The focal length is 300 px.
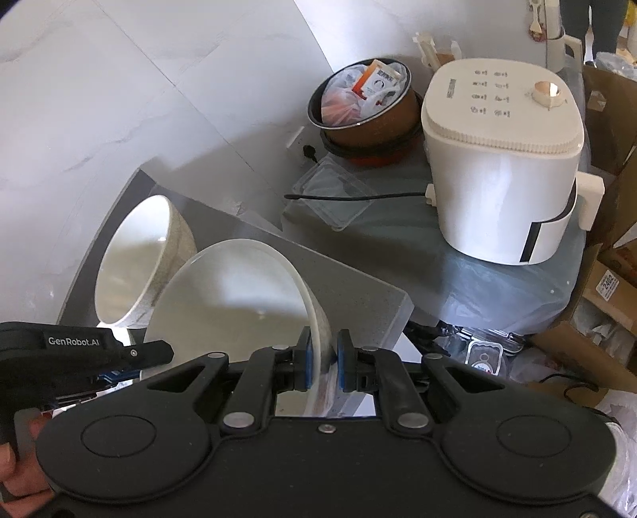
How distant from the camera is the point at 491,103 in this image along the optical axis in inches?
9.69

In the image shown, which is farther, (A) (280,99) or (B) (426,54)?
(A) (280,99)

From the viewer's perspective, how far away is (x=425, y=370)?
82 millimetres

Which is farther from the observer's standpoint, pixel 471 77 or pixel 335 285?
pixel 471 77

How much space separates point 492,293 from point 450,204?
0.580 ft

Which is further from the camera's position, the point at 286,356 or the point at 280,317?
the point at 280,317

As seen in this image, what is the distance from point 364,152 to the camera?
0.545 metres

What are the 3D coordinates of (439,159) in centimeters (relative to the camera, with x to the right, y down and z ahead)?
(12.4, -11.3, 29.7)

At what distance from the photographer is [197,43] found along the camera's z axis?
41.6cm

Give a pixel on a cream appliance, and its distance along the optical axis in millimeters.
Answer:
[502,159], 233 millimeters

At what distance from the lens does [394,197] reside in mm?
523

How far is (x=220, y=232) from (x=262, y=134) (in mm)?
410

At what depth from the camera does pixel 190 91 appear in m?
0.459

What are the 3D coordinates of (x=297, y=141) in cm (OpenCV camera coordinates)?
(-7.4, -31.5, 72.5)

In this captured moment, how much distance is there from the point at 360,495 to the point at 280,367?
0.198ft

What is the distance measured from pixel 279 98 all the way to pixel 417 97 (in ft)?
1.058

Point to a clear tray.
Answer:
[331, 191]

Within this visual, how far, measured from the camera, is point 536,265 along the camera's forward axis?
0.371 m

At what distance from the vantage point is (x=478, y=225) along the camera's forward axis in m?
0.341
